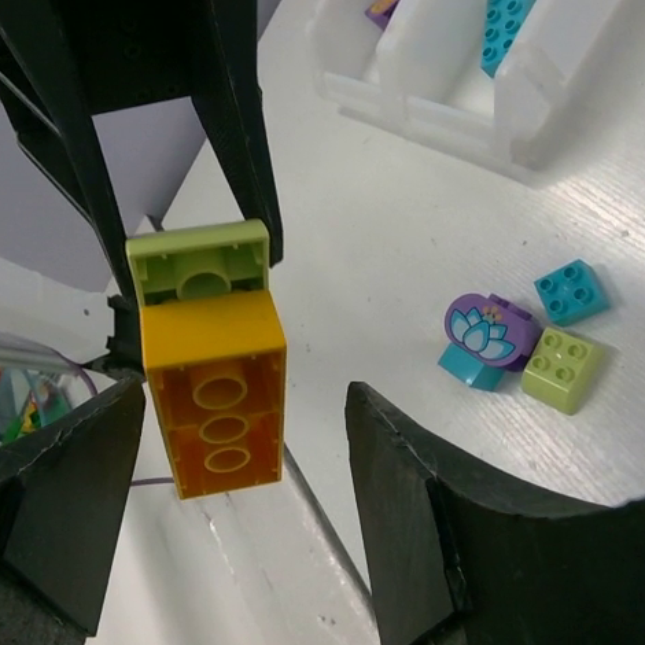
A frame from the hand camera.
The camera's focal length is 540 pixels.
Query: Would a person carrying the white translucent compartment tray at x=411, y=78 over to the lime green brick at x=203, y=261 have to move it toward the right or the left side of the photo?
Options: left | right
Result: left
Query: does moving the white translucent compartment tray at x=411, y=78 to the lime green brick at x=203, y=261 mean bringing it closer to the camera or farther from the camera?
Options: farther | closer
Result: closer
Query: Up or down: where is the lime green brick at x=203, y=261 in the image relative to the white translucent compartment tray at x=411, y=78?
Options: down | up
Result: down
